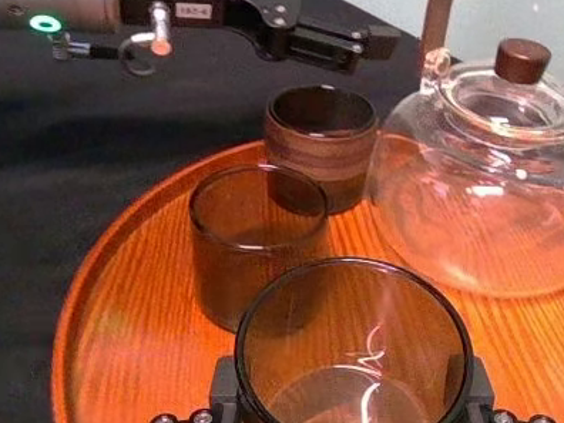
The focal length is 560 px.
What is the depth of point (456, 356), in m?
0.175
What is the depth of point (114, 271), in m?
0.302
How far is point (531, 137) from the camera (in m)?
0.271
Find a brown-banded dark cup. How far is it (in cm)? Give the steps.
Position in the image: (341, 141)
Edges: (265, 134), (369, 159)
Span in pixels = sqrt((369 - 265)^2 + (159 - 134)^2) = 107 px
True span: about 6.3 cm
Depth = focal length * true span / span in pixels = 560 * 6.3 / 107 = 33.0 cm
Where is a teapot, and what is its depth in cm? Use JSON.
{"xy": [499, 187], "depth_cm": 27.5}
